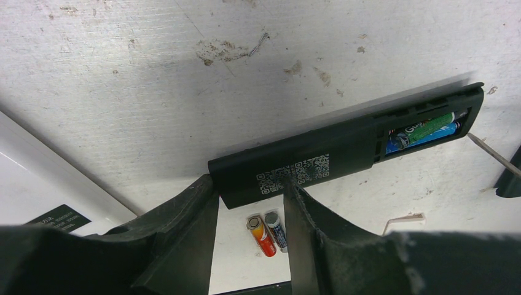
The forward offset of the blue battery at pixel (x=447, y=130) from the gripper's fingertips along the gripper's axis is 2.4 centimetres.
In this image, the blue battery at pixel (x=447, y=130) sits on the gripper's right.
